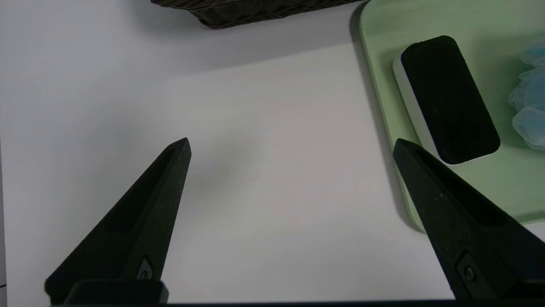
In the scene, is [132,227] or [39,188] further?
[39,188]

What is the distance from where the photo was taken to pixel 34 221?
29.8 cm

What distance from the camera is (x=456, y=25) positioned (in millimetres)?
305

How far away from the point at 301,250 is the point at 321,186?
0.069 metres

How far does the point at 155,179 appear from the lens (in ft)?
0.304

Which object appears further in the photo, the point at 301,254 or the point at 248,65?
the point at 248,65

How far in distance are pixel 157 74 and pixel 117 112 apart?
0.206 feet

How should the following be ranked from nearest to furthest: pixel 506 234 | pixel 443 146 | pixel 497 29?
1. pixel 506 234
2. pixel 443 146
3. pixel 497 29

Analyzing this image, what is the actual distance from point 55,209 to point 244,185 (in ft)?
0.692

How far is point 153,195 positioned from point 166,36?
29.7 centimetres

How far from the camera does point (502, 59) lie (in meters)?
0.297

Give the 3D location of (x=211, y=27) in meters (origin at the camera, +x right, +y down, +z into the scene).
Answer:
(-0.069, -0.146, 0.314)

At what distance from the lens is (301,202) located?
28.7 cm

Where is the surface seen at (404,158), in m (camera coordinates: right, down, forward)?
(0.056, 0.001, 0.115)

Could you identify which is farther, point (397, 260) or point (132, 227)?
point (397, 260)

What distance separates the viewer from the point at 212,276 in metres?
0.280

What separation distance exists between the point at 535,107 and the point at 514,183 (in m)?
0.079

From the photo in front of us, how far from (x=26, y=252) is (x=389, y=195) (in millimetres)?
393

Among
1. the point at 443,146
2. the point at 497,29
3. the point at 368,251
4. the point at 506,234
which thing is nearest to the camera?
the point at 506,234

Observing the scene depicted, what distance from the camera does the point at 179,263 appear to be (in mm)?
284

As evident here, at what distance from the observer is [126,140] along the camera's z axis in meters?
0.307

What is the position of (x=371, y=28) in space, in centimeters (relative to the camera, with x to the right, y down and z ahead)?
(11.3, -14.4, 31.0)

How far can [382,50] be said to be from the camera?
30.6 cm
